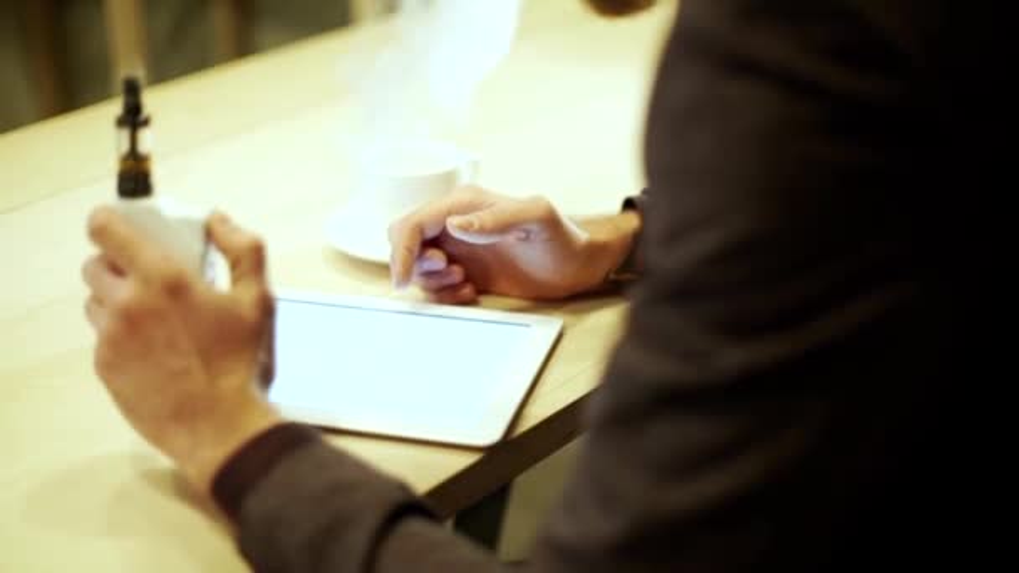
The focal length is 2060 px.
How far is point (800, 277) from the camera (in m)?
1.02
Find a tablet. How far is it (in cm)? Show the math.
Pixel: (406, 366)
Edge pixels: (275, 359), (537, 372)
Apparent size = √((537 - 275)² + (372 - 359)²) = 262 px
True size ≈ 18.0 cm
Distance = focal length · true size / apparent size = 2060 · 18.0 / 262 = 141.5 cm
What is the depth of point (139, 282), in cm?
123.4
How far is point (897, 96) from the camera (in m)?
1.00
